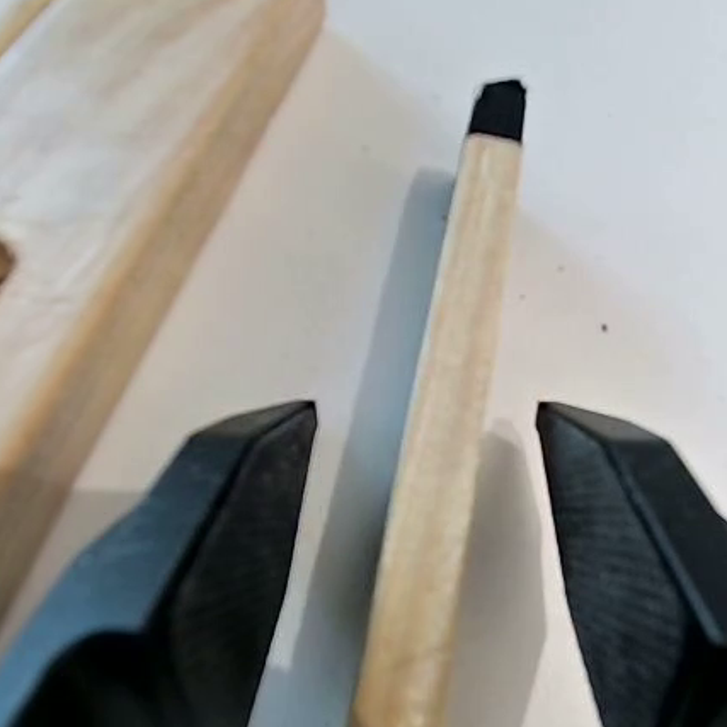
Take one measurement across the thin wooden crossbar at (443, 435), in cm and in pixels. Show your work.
Actual span ~ 1.2 cm
Endpoints: (405, 428), (480, 442)
Span in the image = sqrt((480 - 405)**2 + (442 - 428)**2) = 76 px
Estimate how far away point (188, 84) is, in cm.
9.1
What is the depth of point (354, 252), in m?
0.11
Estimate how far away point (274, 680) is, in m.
0.08
